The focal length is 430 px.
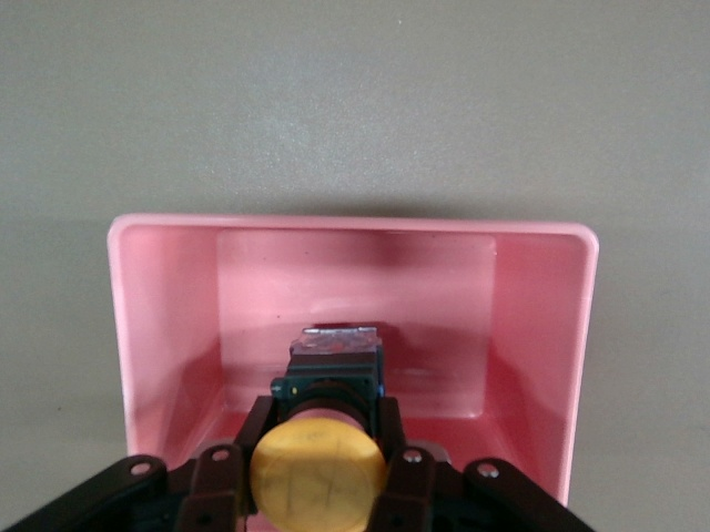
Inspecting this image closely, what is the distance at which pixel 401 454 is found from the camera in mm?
115

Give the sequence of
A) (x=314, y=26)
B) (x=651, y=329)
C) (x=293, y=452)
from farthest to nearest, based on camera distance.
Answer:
(x=651, y=329), (x=314, y=26), (x=293, y=452)

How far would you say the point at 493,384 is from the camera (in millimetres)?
199

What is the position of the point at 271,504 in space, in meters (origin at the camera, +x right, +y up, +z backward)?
(-0.023, -0.063, -0.113)

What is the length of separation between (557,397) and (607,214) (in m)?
0.097

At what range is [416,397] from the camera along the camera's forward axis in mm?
208

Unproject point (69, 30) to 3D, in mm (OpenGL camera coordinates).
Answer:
(-124, 102, -182)

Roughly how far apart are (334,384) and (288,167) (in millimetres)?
99

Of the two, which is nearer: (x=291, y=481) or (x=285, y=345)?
(x=291, y=481)

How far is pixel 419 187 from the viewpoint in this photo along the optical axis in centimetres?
19.2

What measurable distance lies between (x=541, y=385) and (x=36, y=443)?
0.796ft

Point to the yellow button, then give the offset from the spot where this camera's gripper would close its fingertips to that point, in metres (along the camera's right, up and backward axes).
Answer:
[320,477], offset (0.001, 0.005, 0.051)

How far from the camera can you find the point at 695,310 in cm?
20.1

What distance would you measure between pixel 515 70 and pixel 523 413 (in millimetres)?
143

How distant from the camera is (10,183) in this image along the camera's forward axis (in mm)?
194

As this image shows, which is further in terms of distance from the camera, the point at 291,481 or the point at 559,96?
the point at 559,96

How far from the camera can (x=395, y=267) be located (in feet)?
0.646

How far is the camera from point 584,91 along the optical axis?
0.185 meters

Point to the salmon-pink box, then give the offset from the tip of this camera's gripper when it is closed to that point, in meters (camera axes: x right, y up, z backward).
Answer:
(355, 223), offset (0.010, 0.073, 0.034)
